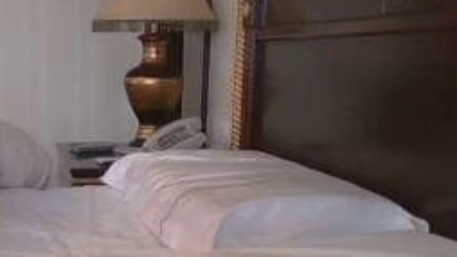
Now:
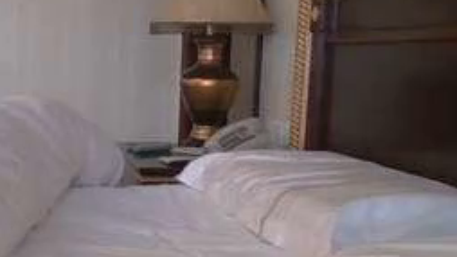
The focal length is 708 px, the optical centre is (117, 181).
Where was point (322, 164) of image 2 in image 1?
[242, 164]
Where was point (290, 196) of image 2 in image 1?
[190, 197]
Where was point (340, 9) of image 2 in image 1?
[268, 5]
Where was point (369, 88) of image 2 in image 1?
[294, 86]
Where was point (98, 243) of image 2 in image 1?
out of view
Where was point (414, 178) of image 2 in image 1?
[325, 178]
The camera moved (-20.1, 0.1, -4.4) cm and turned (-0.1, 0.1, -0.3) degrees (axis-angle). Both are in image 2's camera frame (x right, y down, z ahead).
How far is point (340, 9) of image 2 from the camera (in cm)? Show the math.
Match in image 1: (268, 5)
Lens distortion: small
Corrected for the turn = (268, 5) rotated by (0.1, -0.1, 0.3) degrees = (268, 5)
Shift in x = 268 - 340 = -72 px
Pixels from centre = 268 - 117 = 151 px
Depth = (focal length * move right - pixels from centre * move ahead) / shift = (708 * (-20.1) - 151 * (-4.4)) / (-72) = (-14230.8 - (-664.4)) / (-72) = -13566.4 / (-72) = 188.4 cm
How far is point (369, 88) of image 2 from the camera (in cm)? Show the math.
Match in image 1: (294, 86)
Lens distortion: small
Corrected for the turn = (294, 86) rotated by (0.1, -0.1, 0.3) degrees = (293, 86)
Shift in x = 293 - 369 = -76 px
Pixels from centre = 293 - 117 = 176 px
Depth = (focal length * move right - pixels from centre * move ahead) / shift = (708 * (-20.1) - 176 * (-4.4)) / (-76) = (-14230.8 - (-774.4)) / (-76) = -13456.4 / (-76) = 177.1 cm
